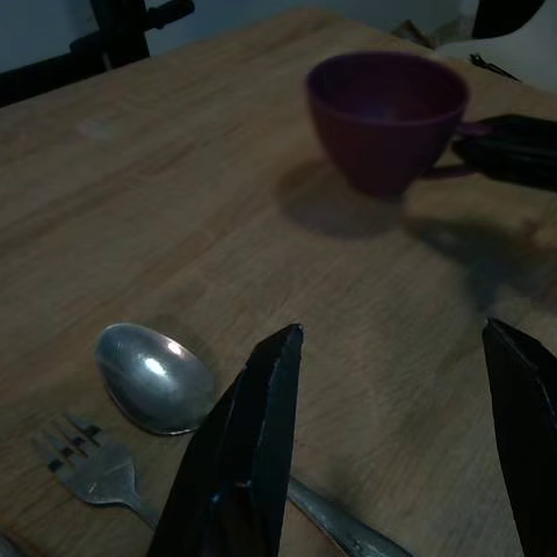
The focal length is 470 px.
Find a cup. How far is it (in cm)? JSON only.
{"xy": [386, 109], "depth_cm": 29.2}
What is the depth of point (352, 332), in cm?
26.9
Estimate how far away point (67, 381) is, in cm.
23.6
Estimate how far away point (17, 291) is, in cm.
27.2
